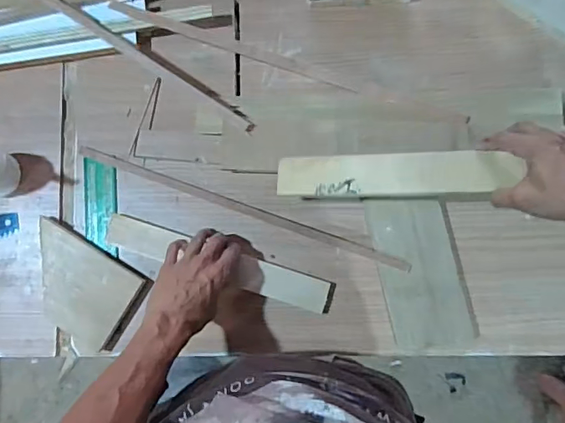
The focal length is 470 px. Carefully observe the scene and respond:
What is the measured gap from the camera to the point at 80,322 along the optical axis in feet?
2.066

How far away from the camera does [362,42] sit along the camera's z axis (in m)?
0.705

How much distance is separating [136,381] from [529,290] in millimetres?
510

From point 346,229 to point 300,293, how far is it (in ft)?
0.357

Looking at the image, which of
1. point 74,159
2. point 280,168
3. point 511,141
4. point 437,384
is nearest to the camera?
point 511,141

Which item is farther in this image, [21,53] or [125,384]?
[21,53]

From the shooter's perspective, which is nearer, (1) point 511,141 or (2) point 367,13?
(1) point 511,141

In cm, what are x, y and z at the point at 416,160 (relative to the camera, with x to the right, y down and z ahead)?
(16.6, -6.3, 60.3)

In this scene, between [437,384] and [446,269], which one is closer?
[446,269]

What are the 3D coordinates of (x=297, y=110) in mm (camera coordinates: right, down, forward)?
(20, -136, 642)

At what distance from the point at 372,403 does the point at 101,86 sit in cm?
60.2

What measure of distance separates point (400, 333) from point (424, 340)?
3.1 centimetres

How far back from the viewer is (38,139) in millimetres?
690

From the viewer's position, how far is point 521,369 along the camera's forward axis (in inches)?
53.70

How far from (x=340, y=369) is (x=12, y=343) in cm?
46.5

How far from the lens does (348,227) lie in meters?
0.661

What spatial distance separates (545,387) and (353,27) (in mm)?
1146

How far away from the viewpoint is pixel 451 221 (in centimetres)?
67.0

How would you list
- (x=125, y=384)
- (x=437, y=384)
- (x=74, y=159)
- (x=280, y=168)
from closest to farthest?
1. (x=125, y=384)
2. (x=280, y=168)
3. (x=74, y=159)
4. (x=437, y=384)

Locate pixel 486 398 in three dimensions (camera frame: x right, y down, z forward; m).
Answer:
(0.570, 0.524, 1.367)

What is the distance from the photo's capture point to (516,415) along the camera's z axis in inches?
53.37

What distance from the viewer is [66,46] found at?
0.662 meters

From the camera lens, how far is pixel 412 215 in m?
0.643
